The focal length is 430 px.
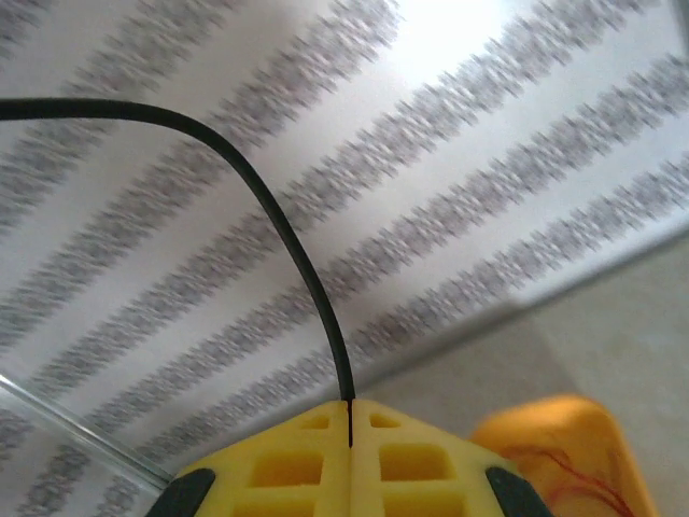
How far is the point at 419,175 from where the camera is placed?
0.572 m

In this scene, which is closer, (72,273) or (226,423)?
(72,273)

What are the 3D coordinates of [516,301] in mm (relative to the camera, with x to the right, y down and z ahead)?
(273, 60, 673)

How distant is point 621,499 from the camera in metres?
0.399

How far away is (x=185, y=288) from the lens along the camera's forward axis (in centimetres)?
69.5

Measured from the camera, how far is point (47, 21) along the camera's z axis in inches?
19.36

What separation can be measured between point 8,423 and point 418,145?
0.904 meters

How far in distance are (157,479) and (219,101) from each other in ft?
2.846

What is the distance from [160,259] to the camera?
2.183 feet

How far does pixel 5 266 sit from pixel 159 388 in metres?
0.338

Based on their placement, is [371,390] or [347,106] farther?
[371,390]

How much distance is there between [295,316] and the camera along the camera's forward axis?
714 mm

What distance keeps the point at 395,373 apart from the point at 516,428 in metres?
0.281

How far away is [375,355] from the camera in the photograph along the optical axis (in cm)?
75.2

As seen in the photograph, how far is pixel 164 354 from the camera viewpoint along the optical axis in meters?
0.779

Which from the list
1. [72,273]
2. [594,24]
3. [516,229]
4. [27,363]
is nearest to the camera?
[594,24]

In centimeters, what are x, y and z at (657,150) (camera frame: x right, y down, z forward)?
(40.0, -14.4, 53.6)
